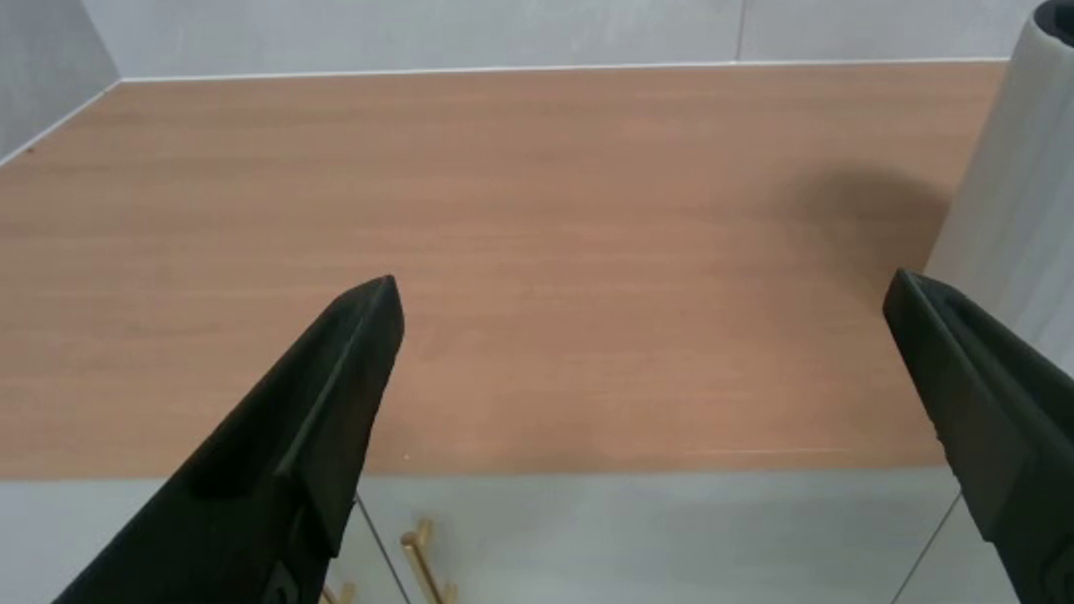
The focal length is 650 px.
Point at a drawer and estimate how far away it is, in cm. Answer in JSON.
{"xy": [608, 565], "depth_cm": 48.1}
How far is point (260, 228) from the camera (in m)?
0.546
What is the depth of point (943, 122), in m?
0.700
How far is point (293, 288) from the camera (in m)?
0.485
